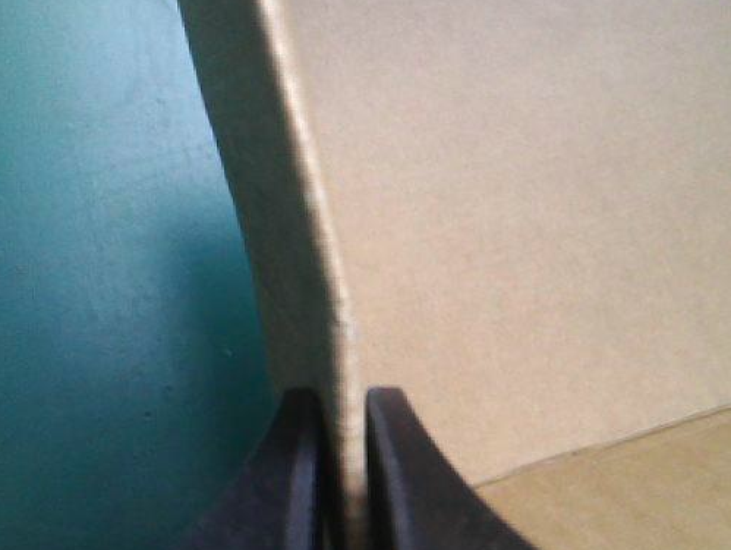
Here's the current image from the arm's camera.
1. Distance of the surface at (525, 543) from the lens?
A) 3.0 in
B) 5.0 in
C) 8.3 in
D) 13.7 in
A
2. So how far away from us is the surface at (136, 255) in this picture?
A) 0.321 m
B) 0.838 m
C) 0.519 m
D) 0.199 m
A
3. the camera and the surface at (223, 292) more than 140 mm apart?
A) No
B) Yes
B
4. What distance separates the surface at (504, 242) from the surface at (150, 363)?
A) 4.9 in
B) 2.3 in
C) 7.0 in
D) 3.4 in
C
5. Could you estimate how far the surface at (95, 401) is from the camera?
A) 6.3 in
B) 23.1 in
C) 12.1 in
C
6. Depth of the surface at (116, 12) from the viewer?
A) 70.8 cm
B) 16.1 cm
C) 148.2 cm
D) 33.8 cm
D
